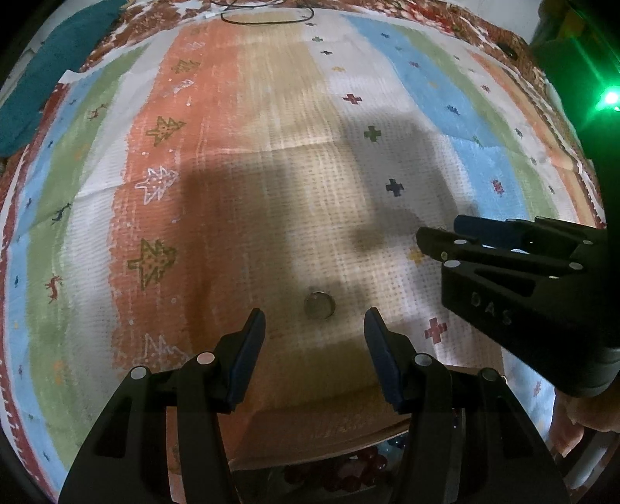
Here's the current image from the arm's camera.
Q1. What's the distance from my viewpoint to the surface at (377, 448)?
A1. roughly 121 mm

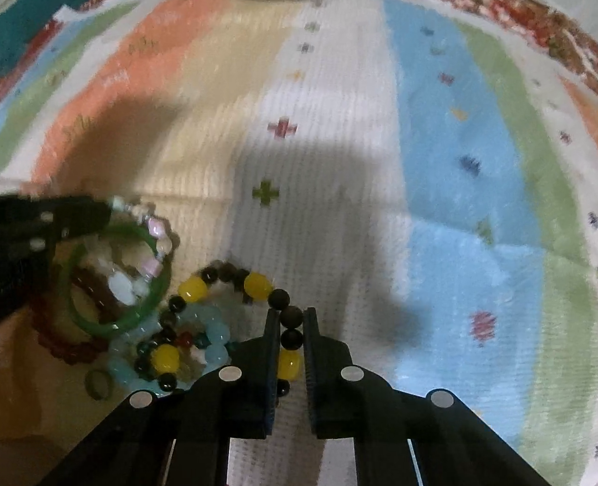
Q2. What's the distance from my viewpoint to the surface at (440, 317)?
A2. roughly 142 mm

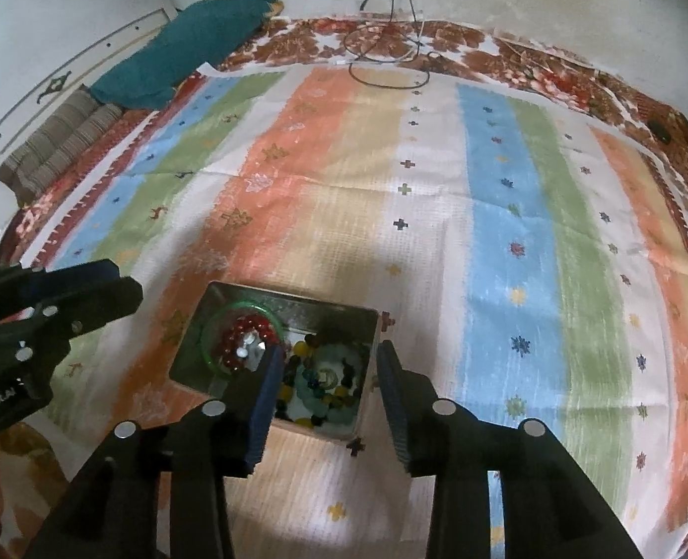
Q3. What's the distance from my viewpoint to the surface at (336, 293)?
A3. roughly 294 mm

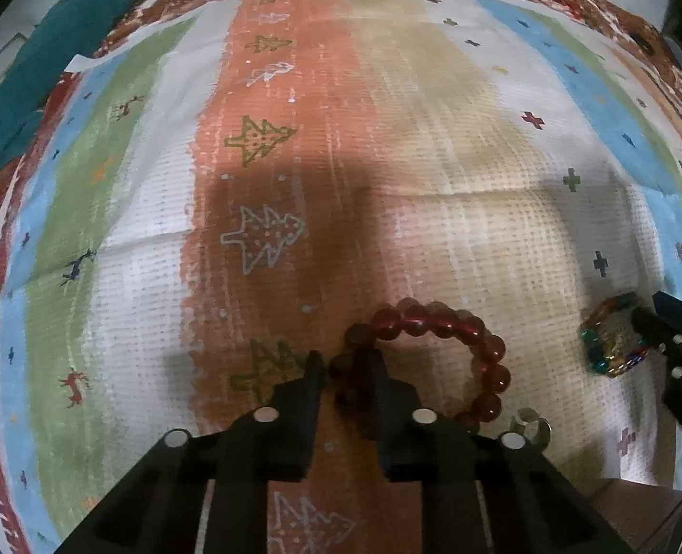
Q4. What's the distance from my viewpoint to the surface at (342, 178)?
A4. roughly 144 mm

